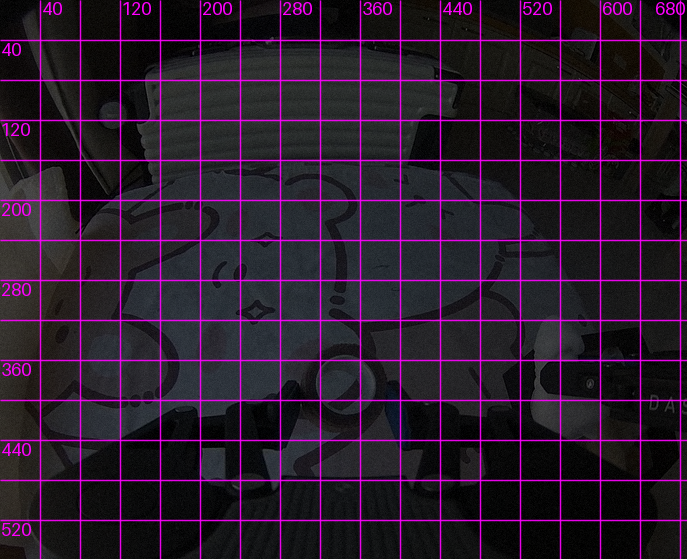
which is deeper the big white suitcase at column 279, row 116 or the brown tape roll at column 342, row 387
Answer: The big white suitcase
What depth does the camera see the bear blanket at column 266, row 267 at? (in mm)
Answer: 341 mm
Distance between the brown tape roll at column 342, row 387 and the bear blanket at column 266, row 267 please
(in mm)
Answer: 156 mm
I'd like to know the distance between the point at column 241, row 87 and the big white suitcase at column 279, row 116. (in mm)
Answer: 72 mm
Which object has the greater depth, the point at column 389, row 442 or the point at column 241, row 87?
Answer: The point at column 241, row 87
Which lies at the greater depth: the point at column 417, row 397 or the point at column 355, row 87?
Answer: The point at column 355, row 87
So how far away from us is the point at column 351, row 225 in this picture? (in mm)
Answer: 390 mm
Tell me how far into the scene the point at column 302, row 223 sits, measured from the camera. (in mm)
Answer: 384 mm
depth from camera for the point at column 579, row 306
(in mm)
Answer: 366 mm
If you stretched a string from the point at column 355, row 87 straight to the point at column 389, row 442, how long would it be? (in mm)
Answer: 434 mm
